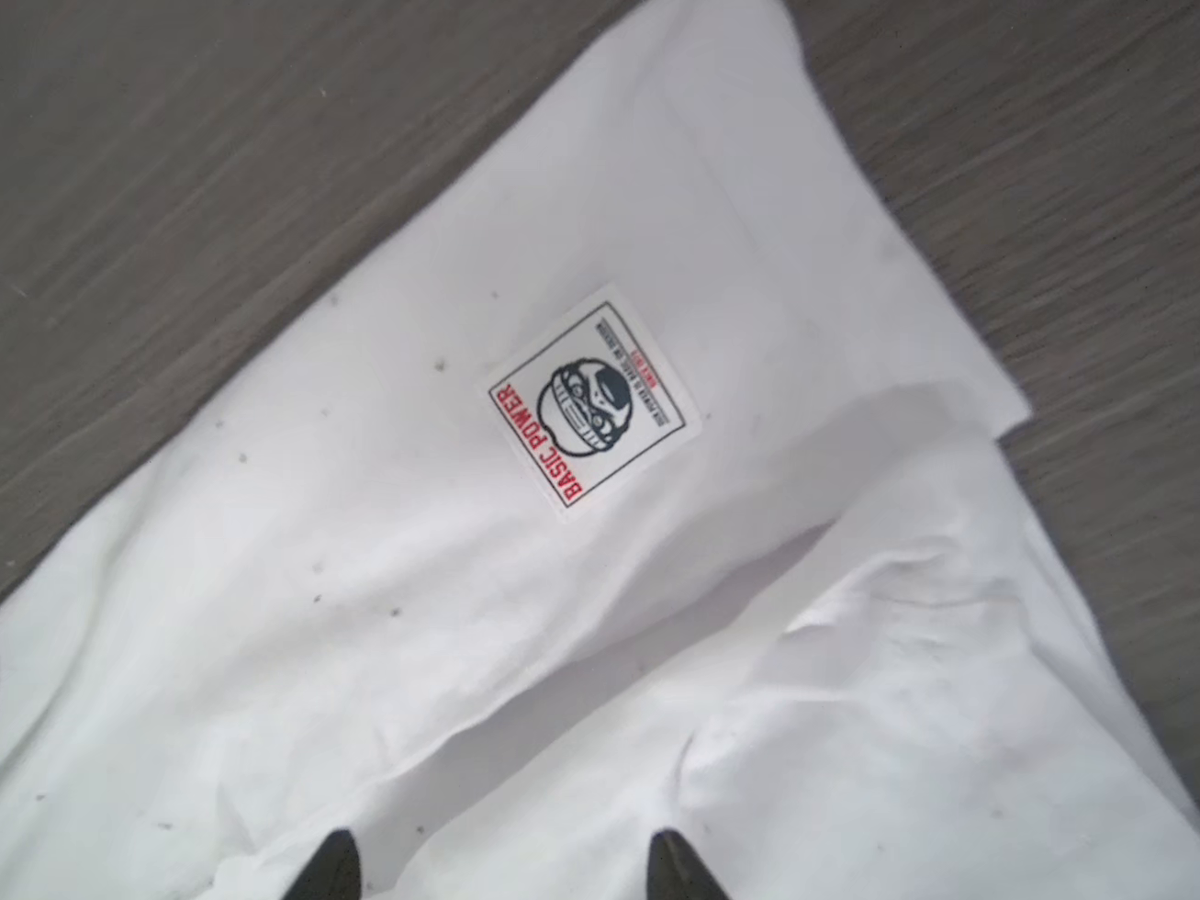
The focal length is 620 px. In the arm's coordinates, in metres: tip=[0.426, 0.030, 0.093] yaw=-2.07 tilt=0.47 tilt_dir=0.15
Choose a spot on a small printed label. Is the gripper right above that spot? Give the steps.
Small printed label: pixel (596, 403)
Spot straight below the gripper: (586, 680)
Error right in the picture ≈ 0.002 m
Error up in the picture ≈ 0.068 m
Picture right, in the arm's axes = (cos(yaw), sin(yaw)) = (cos(-2.07), sin(-2.07)) = (-0.479, -0.878)
Picture up, in the arm's axes = (-sin(yaw), cos(yaw)) = (0.878, -0.479)
Move = error right · picture right + error up · picture up = 0.002 · (-0.479, -0.878) + 0.068 · (0.878, -0.479) = (0.059, -0.034) m
Goal = tip + move = (0.426, 0.030) + (0.059, -0.034) = (0.485, -0.004) m
Length of the move = √(0.059² + (-0.034)²) = 0.068 m
Lined up (within 0.02 m)? 0.068 ≥ 0.02, so no
